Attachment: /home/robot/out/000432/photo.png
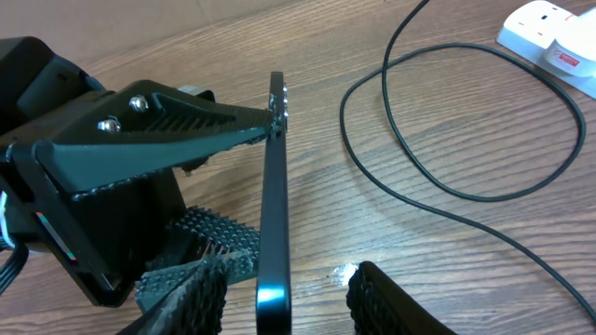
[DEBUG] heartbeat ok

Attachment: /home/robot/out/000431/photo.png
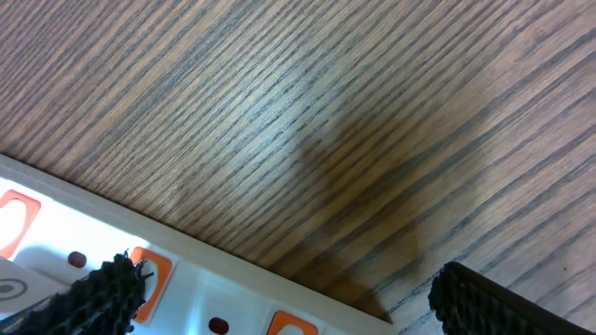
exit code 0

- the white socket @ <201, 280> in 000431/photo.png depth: 3.9 inches
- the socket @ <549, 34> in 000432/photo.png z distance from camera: 12.5 inches
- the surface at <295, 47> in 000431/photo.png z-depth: 4.3 inches
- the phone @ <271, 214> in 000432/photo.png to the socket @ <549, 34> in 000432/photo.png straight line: 15.5 inches
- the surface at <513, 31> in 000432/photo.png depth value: 13.1 inches
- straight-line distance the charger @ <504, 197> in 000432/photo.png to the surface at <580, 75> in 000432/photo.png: 5.7 inches
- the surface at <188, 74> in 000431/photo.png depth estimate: 4.5 inches
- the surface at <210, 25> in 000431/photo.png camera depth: 4.4 inches
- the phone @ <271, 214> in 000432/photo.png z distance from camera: 3.4 inches
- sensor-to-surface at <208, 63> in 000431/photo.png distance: 4.5 inches
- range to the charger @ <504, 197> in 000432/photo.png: 11.4 inches
